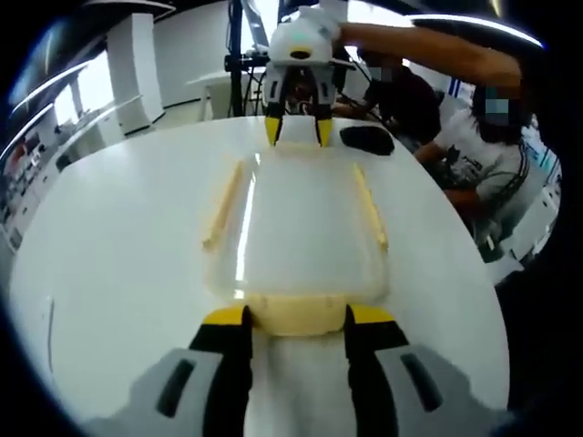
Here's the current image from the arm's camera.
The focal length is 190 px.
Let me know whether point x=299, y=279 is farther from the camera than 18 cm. no
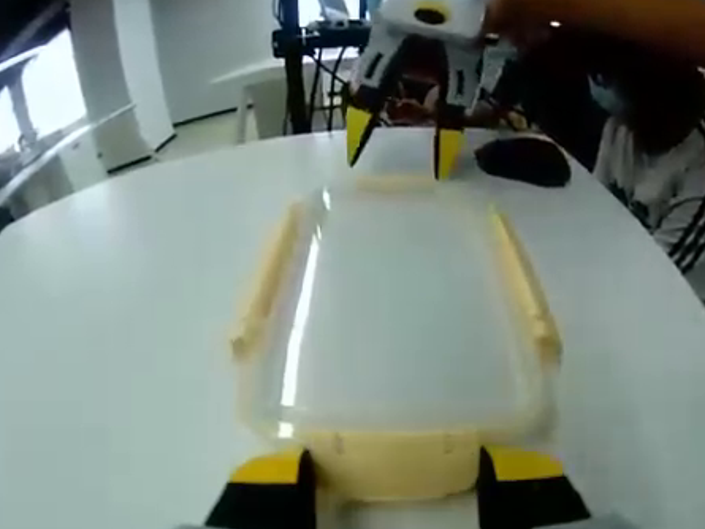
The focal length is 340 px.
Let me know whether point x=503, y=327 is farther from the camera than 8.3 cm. yes
